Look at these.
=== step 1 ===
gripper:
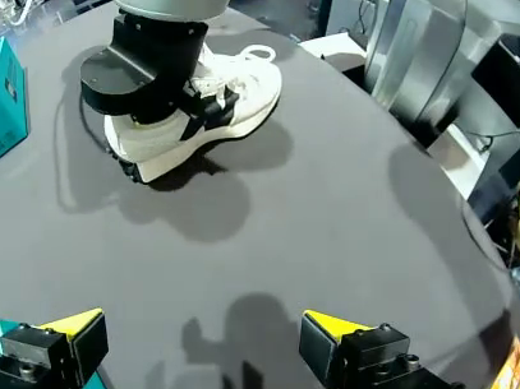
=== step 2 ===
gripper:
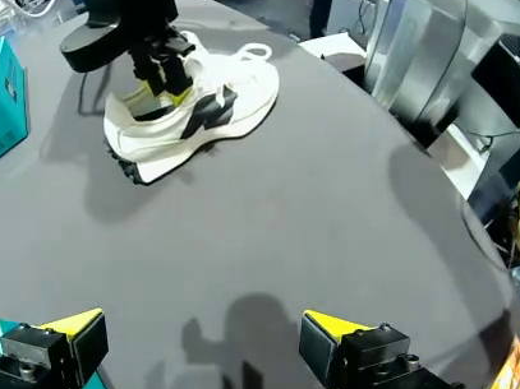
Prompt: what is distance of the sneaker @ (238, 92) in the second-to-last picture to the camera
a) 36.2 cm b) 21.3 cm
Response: a

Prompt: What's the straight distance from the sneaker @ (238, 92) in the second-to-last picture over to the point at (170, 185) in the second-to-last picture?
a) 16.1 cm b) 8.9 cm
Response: a

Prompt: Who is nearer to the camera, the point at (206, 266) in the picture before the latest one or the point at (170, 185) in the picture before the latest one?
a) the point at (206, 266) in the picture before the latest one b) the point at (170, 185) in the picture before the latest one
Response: a

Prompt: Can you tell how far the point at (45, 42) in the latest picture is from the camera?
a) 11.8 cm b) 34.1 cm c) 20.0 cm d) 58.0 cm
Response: d

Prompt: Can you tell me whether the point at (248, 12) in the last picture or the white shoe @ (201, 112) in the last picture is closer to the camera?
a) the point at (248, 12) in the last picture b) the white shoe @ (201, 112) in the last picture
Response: b

